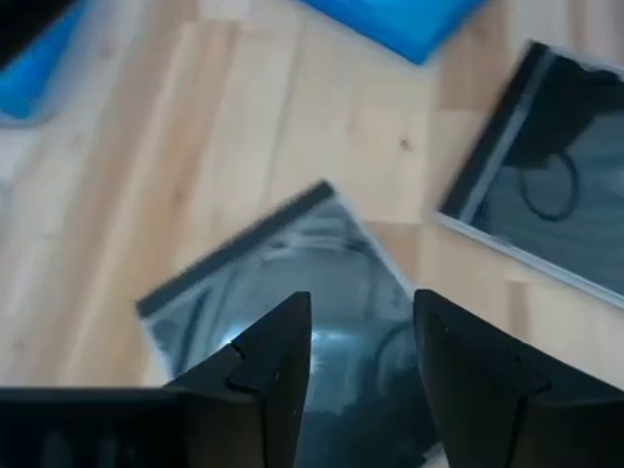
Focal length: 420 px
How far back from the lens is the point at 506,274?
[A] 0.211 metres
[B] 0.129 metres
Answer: A
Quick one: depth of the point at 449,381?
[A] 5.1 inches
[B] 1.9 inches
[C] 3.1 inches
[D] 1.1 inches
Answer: C
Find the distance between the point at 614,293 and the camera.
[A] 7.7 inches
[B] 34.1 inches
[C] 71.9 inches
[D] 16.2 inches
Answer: A
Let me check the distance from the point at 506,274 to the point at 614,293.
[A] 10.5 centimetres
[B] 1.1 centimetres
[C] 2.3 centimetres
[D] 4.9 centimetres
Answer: D
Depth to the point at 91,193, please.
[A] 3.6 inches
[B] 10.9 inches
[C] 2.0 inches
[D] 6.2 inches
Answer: B
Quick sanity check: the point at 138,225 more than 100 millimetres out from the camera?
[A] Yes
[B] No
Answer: A
